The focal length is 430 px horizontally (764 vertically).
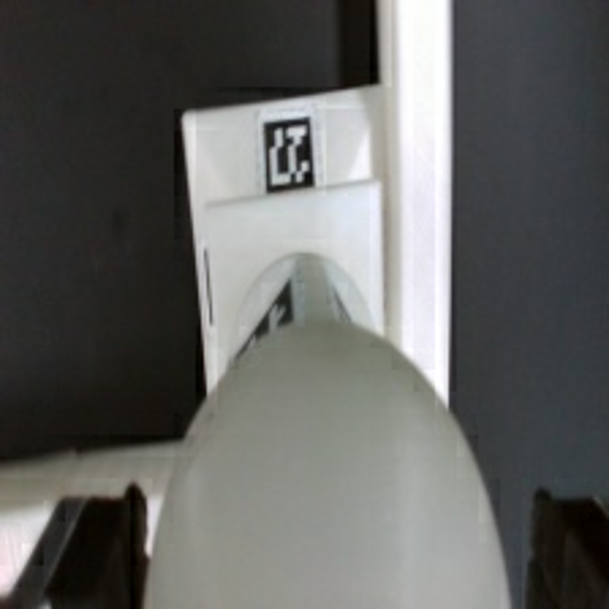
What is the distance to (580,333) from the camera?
213mm

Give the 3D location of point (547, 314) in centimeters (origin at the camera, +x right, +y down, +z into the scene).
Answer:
(11.6, 0.4, 21.0)

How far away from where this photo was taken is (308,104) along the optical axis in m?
0.178

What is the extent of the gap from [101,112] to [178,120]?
3.2cm

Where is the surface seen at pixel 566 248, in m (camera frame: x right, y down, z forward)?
(0.123, -0.014, 0.206)

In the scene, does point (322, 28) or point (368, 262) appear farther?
point (322, 28)

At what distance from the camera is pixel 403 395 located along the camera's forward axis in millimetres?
68

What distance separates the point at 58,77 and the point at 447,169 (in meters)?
0.161

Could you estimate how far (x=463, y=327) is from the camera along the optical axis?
0.208m

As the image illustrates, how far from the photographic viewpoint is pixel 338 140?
6.92 inches

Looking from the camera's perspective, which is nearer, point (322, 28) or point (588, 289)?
point (322, 28)

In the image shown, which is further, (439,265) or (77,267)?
(77,267)

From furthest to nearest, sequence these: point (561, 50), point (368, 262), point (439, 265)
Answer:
point (561, 50) > point (439, 265) > point (368, 262)

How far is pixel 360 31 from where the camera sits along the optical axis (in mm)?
185

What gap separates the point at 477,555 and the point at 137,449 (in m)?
0.175

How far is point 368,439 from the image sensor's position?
0.064 metres

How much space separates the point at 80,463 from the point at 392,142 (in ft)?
0.531

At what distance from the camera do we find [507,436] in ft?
0.716

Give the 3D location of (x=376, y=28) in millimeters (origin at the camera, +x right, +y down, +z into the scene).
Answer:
(29, -66, 185)

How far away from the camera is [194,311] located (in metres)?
0.199

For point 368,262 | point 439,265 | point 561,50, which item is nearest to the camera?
point 368,262

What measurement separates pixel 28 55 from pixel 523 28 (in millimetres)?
211
